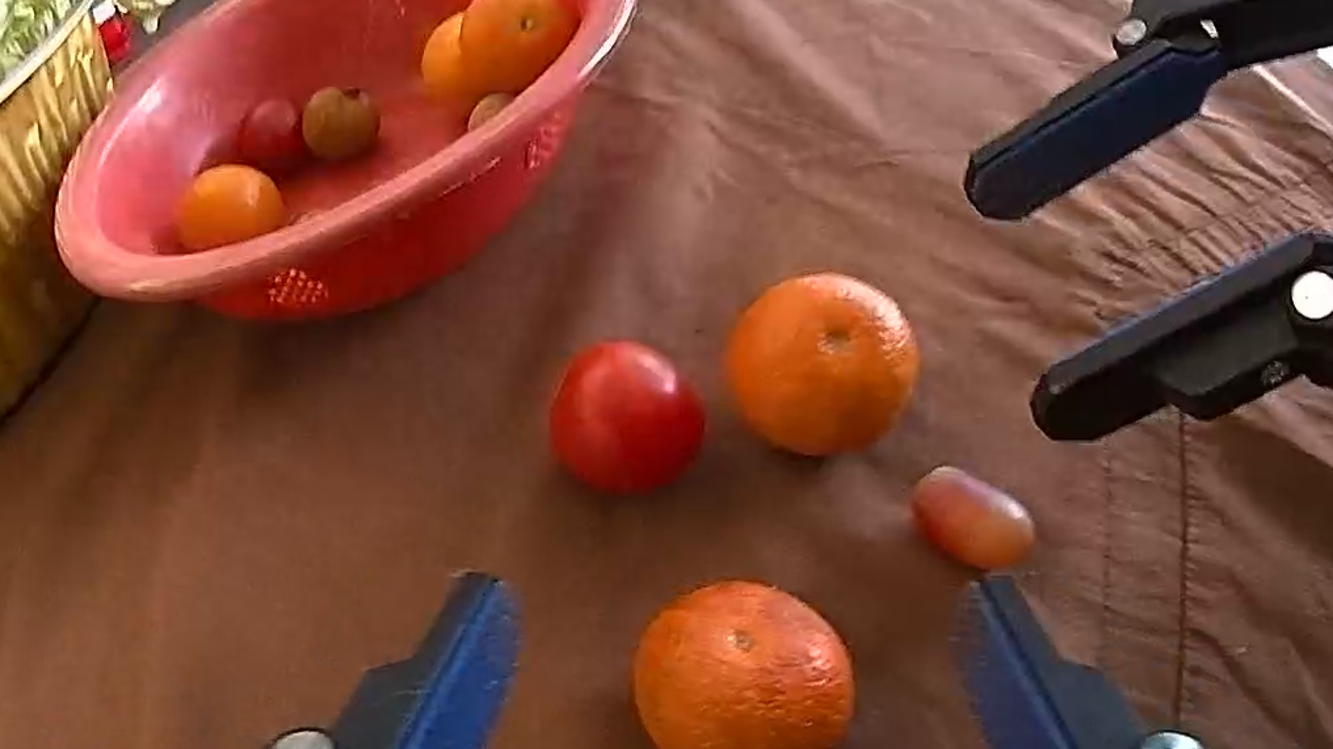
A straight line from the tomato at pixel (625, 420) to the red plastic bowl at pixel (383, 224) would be 6.7 cm long.
